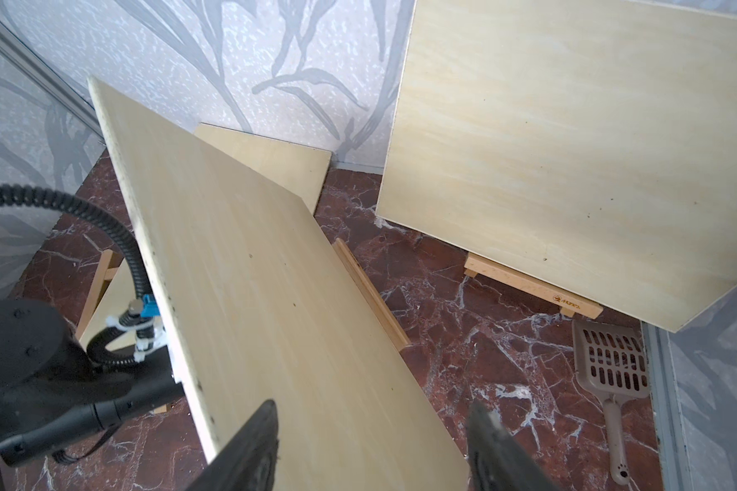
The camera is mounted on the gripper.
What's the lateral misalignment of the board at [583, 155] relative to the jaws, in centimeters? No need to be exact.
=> It comes to 24cm to the right.
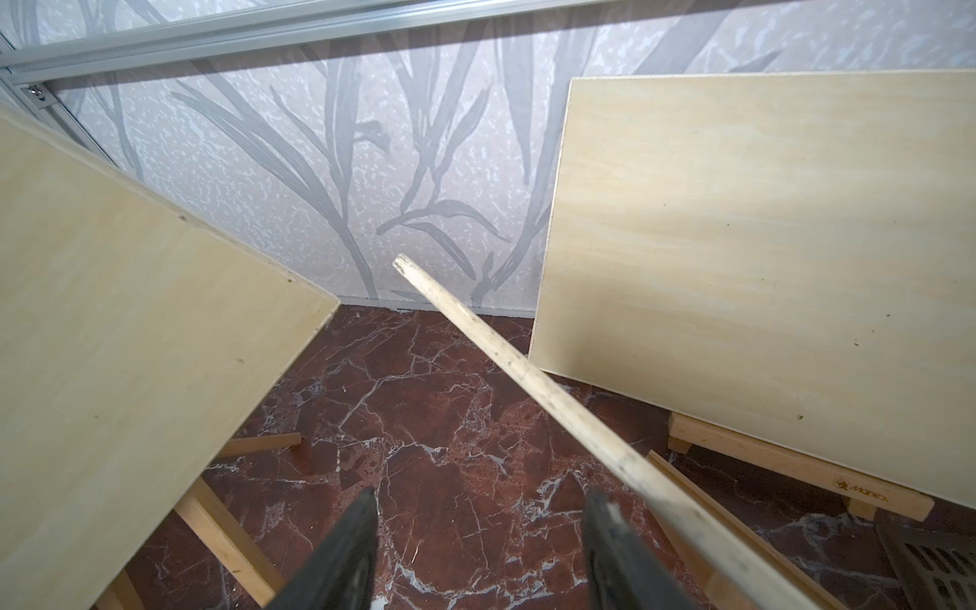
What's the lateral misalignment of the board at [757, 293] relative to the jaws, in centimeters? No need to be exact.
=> It comes to 25cm to the right.
